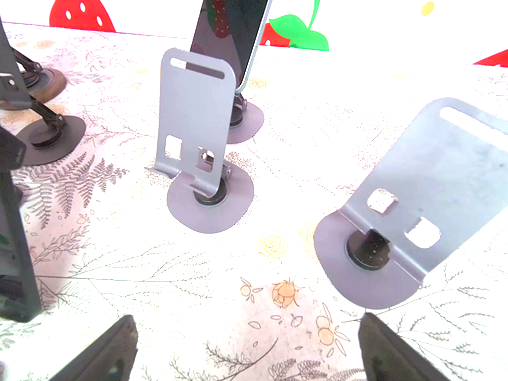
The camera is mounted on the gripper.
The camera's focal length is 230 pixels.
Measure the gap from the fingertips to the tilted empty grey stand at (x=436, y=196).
~12.2 centimetres.
